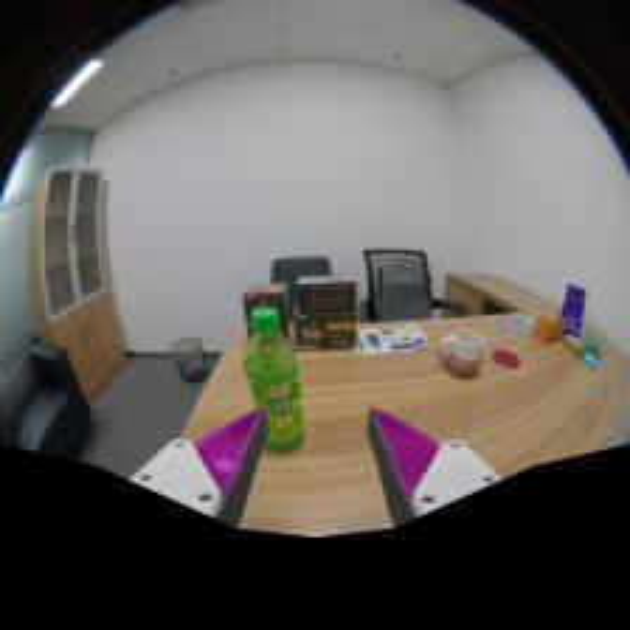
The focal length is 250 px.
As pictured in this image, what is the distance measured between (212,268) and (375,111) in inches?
71.06

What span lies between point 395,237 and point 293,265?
2.635 feet

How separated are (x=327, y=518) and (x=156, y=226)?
2195 mm

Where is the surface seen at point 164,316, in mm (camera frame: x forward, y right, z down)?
(1916, -1375, 25)

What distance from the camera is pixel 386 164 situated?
152.3 centimetres

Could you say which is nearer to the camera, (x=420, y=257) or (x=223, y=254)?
(x=420, y=257)

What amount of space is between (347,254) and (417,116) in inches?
53.85

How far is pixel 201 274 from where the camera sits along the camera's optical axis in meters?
1.788

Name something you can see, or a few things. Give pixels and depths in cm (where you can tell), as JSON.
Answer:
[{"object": "green bottle", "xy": [274, 389], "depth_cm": 27.6}, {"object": "ceiling strip", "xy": [77, 82]}, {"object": "pale wood tabletop", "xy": [316, 465], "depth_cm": 30.1}]

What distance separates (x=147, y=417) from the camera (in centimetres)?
135.4

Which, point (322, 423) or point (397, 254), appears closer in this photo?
point (322, 423)

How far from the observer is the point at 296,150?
4.871ft

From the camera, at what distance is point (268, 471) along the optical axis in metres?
0.290

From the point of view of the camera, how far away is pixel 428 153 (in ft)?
4.828

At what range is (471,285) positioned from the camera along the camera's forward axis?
1169 mm

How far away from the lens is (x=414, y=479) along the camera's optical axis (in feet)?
0.236

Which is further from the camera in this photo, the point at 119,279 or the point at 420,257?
the point at 119,279

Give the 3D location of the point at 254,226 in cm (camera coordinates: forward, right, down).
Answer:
(167.5, -45.3, -63.5)
